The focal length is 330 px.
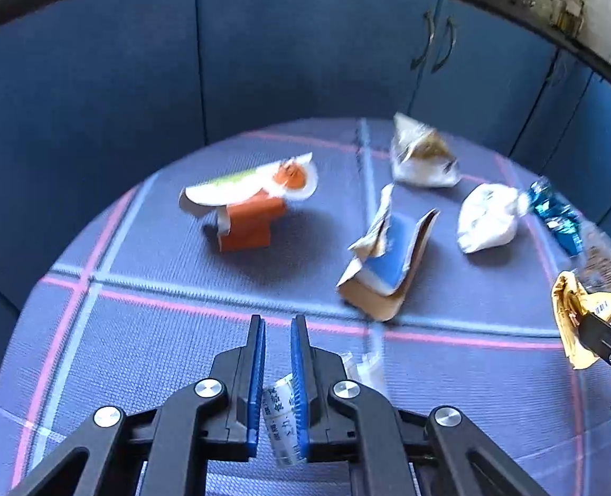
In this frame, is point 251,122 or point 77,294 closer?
point 77,294

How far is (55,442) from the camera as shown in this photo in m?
0.103

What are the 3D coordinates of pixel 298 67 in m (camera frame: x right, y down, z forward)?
(-0.005, -0.224, 0.361)

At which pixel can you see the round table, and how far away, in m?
(153,334), 0.151 m

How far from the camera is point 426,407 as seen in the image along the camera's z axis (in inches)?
5.77

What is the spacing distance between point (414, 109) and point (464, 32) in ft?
0.620

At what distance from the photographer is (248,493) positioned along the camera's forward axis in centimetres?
11.2

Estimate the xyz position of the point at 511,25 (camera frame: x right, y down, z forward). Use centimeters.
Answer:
(47.0, -48.9, 48.4)

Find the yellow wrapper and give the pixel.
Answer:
[570, 318]

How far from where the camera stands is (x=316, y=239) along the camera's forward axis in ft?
0.667

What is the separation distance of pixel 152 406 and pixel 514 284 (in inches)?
9.61

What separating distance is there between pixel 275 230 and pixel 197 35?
233 millimetres

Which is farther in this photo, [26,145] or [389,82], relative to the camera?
[389,82]

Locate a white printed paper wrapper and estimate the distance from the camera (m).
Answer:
[281, 416], 0.092 m

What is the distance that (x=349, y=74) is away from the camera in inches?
16.11

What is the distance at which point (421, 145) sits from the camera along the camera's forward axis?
0.783ft

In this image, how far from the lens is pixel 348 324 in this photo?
17.1 cm

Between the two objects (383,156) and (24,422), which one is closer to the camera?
(24,422)

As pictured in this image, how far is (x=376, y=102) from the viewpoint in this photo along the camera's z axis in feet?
1.582

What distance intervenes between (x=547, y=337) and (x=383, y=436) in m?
0.200
